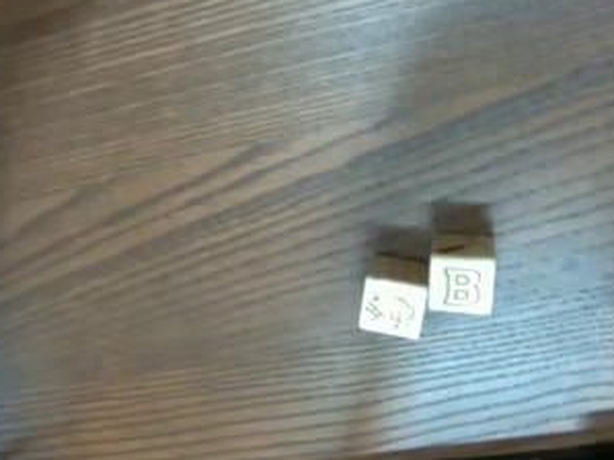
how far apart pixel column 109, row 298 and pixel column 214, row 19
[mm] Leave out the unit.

175

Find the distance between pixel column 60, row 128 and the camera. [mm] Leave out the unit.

364

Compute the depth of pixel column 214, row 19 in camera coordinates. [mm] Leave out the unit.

325

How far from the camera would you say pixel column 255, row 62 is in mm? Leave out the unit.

328

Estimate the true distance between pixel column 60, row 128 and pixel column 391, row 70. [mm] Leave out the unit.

180

